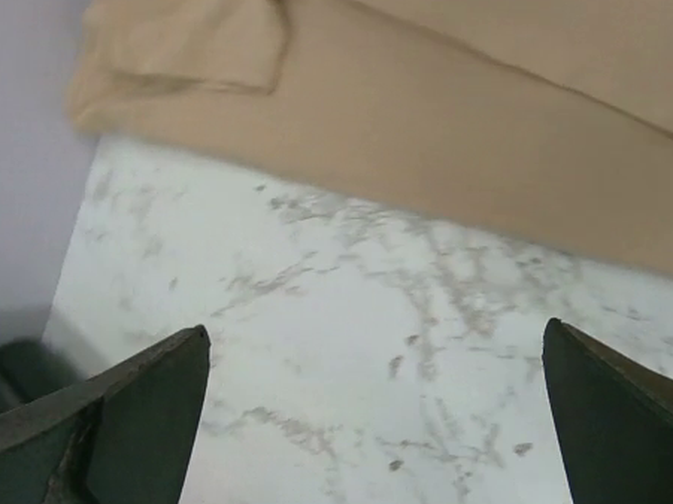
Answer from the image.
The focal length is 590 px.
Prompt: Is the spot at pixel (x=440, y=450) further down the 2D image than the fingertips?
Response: Yep.

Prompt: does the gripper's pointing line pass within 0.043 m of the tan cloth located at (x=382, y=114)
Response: nope

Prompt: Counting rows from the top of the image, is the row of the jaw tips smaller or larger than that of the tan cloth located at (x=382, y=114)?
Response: The row number is larger for the jaw tips.

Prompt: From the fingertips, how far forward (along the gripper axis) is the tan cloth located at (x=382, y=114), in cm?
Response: The remaining forward travel before the fingers are even with the tan cloth located at (x=382, y=114) is 23.2 cm.

